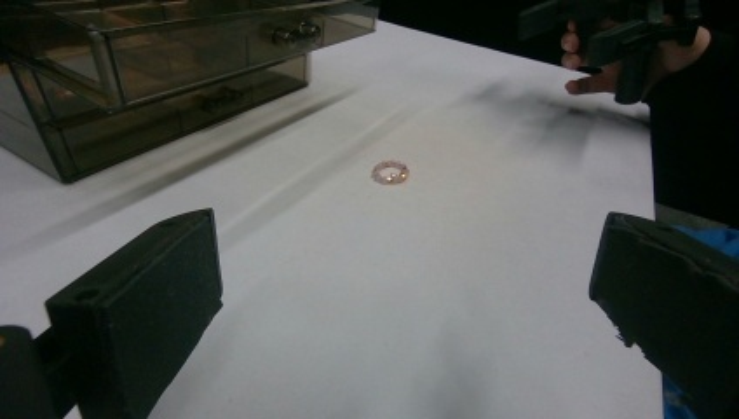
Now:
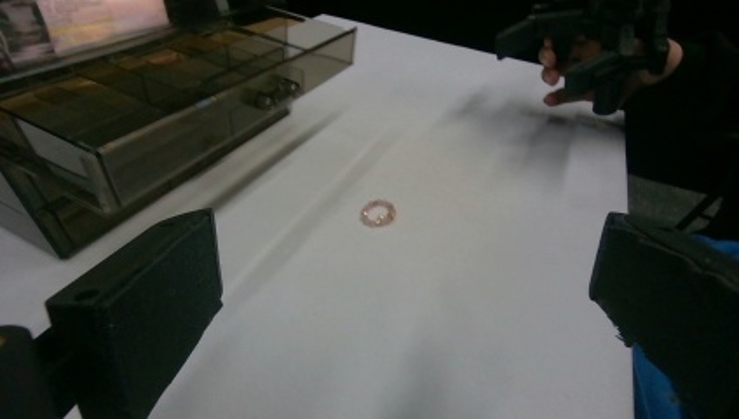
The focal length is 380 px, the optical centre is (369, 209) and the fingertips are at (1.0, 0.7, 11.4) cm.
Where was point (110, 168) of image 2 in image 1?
[115, 50]
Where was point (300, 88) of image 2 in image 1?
[320, 35]
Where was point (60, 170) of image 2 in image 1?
[68, 71]
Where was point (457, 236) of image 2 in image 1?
[471, 199]
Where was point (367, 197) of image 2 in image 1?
[381, 158]
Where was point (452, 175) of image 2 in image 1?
[467, 147]
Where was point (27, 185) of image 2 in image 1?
[36, 95]
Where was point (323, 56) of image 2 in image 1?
[343, 22]
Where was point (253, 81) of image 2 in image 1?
[273, 14]
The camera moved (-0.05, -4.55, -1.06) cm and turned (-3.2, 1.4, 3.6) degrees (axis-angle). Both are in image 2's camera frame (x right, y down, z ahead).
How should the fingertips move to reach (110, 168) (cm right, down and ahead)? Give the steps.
Same point in image 1: (115, 50)
Lens distortion: small
Corrected for the turn = (115, 50) rotated by (3.2, -1.4, -3.6) degrees = (84, 39)
Parallax in y = 39 - 168 = -129 px
Pixels from centre = 39 - 209 = -170 px
Depth = (focal length × move down - pixels from centre × move ahead) / parallax = (380 × (-4.55) - (-170) × (-1.06)) / (-129) = (-1729 - 180.2) / (-129) = -1909.2 / (-129) = 14.8 cm
Right of the camera = (x - centre x) × depth / focal length = (110 - 369) × 14.8 / 380 = -10.1 cm
Down from the camera = (y - centre y) × depth / focal length = (168 - 209) × 14.8 / 380 = -1.6 cm
Offset = (right, down, depth) - fingertips = (-10.1, -1.6, 14.8) - (1.0, 0.7, 11.4) = (-11.1, -2.3, 3.4) cm
Between the fingers? no
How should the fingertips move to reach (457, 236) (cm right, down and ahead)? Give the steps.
Same point in image 1: (471, 199)
Lens distortion: small
Corrected for the turn = (471, 199) rotated by (3.2, -1.4, -3.6) degrees = (460, 172)
Parallax in y = 172 - 236 = -64 px
Pixels from centre = 172 - 209 = -37 px
Depth = (focal length × move down - pixels from centre × move ahead) / parallax = (380 × (-4.55) - (-37) × (-1.06)) / (-64) = (-1729 - 39.22) / (-64) = -1768.22 / (-64) = 27.6 cm
Right of the camera = (x - centre x) × depth / focal length = (457 - 369) × 27.6 / 380 = 6.4 cm
Down from the camera = (y - centre y) × depth / focal length = (236 - 209) × 27.6 / 380 = 2.0 cm
Offset = (right, down, depth) - fingertips = (6.4, 2.0, 27.6) - (1.0, 0.7, 11.4) = (5.4, 1.3, 16.2) cm
Between the fingers? no
